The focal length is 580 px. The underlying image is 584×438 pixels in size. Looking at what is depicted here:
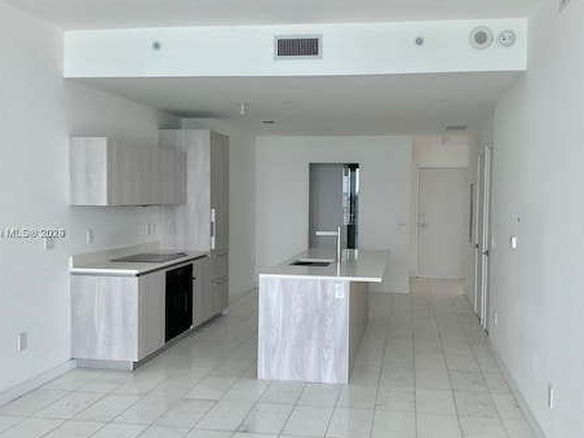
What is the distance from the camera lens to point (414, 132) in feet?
27.4

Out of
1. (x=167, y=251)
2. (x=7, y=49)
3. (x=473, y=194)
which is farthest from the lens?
(x=473, y=194)

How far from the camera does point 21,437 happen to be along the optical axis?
3.57 meters

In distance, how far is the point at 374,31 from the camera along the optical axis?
4413 mm

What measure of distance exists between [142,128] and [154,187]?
845mm

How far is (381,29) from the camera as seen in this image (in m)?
4.40

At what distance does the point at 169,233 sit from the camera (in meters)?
6.68

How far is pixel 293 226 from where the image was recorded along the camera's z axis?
373 inches

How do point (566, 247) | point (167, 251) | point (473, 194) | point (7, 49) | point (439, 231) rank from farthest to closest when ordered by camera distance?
point (439, 231) → point (473, 194) → point (167, 251) → point (7, 49) → point (566, 247)

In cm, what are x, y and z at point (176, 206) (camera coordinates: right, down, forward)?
(-130, -14, 663)

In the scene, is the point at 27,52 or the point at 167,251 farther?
the point at 167,251

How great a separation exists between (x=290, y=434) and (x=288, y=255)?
235 inches

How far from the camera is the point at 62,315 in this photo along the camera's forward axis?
4.85m

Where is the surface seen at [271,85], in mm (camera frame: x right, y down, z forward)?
(-169, -1136, 5040)

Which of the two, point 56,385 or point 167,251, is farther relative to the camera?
point 167,251

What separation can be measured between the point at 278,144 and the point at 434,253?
369 cm

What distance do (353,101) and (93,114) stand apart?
2400 mm

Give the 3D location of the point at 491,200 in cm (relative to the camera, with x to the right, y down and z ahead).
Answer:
(209, -19, 605)

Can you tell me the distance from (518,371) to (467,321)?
2.87 metres

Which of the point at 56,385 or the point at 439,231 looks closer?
the point at 56,385

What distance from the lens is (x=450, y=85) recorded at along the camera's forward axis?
4861 mm

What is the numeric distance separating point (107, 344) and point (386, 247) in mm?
5230

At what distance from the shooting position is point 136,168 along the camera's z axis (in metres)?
5.40
